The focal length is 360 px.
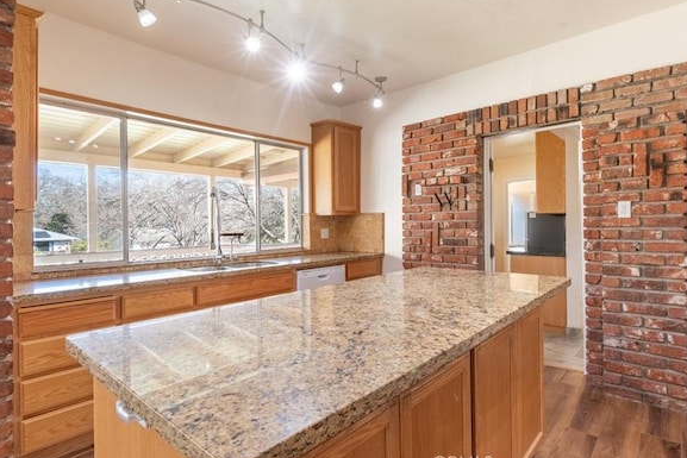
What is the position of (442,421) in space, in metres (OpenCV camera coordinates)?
(0.29, 0.56, 1.07)

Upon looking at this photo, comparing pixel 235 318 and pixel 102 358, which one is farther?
pixel 235 318

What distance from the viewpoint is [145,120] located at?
9.69ft

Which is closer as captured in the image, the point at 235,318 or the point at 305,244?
the point at 235,318

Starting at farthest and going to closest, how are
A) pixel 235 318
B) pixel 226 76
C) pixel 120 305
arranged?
1. pixel 226 76
2. pixel 120 305
3. pixel 235 318

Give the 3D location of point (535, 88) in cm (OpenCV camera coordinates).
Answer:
(158, -116, 292)

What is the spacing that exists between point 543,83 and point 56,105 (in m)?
3.60

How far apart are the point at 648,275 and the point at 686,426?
34.5 inches

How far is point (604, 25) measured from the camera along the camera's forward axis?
2.54m

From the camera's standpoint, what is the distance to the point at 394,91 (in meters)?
3.84

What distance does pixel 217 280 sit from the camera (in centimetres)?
269

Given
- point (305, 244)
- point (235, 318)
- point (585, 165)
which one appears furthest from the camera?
point (305, 244)

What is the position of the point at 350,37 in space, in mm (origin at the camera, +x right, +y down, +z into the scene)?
(56, -1429, 2673)

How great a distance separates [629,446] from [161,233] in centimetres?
341

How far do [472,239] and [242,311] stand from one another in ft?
8.05

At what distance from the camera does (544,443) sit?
199 centimetres

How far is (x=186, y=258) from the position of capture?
3129mm

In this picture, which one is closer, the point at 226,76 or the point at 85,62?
the point at 85,62

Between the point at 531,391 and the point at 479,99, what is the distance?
8.27 feet

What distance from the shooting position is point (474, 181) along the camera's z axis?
3288 mm

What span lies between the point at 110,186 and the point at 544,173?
4227 millimetres

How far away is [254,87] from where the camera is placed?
3.56 m

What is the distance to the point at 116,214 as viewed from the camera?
278 cm
